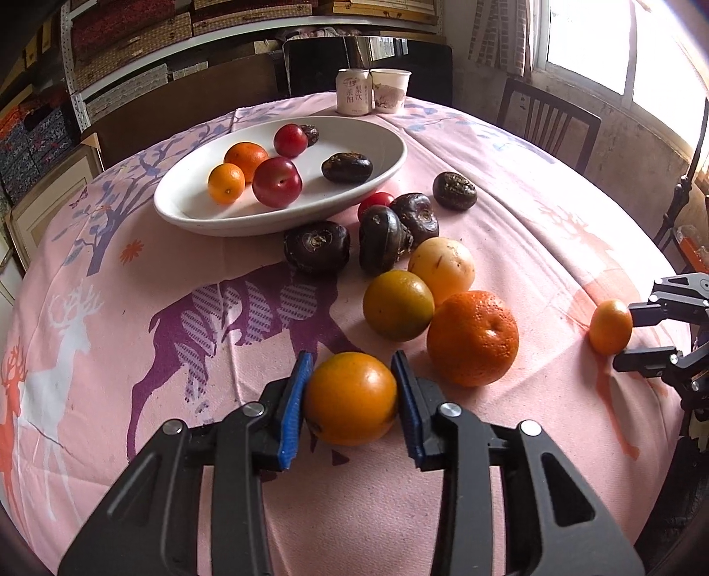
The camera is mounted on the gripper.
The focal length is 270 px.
| lens-to-bumpy tangerine at (472, 339) distance | 0.11 m |
| depth to the smooth orange fruit at (350, 399) | 0.09 m |
| lens-to-paper cup at (390, 91) distance | 0.38 m |
| direct distance the smooth orange fruit at (350, 399)–the chair at (550, 124) | 0.99 m |
| straight-line distance the yellow fruit at (441, 268) to the drink can at (353, 92) | 0.41 m |
| depth to the chair at (550, 124) | 0.58 m |
| the yellow fruit at (441, 268) depth (from camera) | 0.14 m |
| the paper cup at (390, 91) distance from the bumpy tangerine at (472, 339) | 0.46 m |
